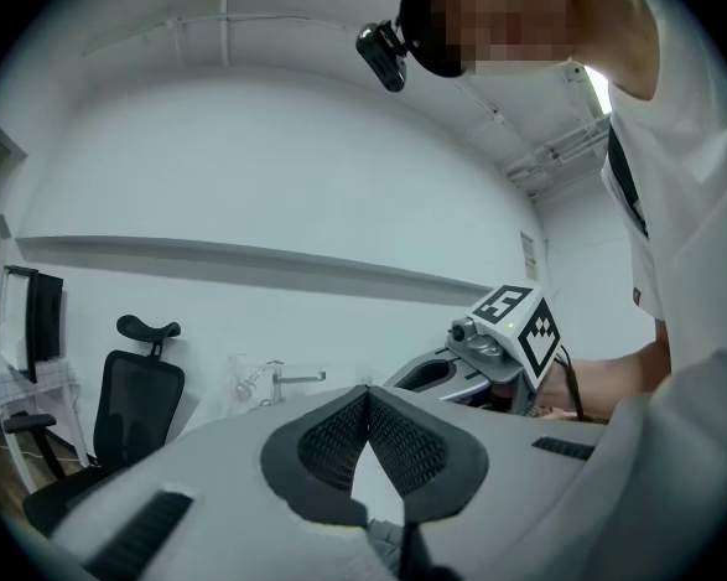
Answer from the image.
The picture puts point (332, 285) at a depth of 1036 millimeters.
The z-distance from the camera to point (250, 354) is 835 millimeters.
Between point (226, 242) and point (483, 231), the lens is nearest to point (226, 242).
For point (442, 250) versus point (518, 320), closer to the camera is point (518, 320).
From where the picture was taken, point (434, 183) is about 1225 millimeters away.
